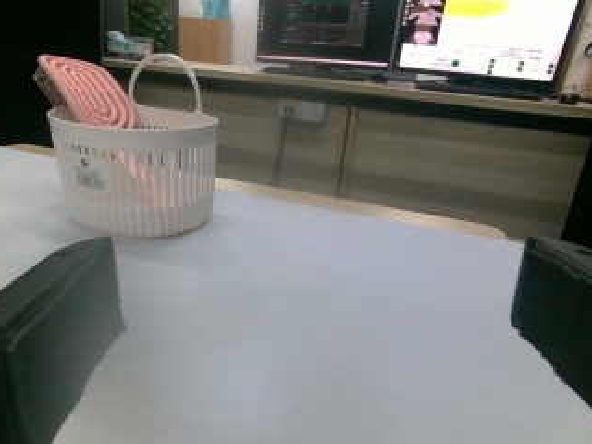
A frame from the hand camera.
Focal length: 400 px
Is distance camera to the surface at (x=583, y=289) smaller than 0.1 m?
yes
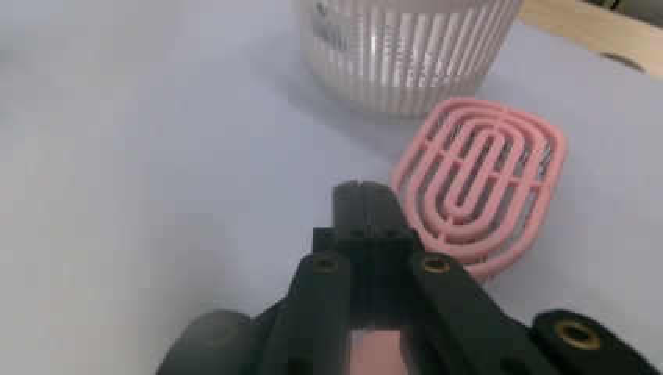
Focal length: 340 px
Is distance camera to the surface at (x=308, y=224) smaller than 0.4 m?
yes
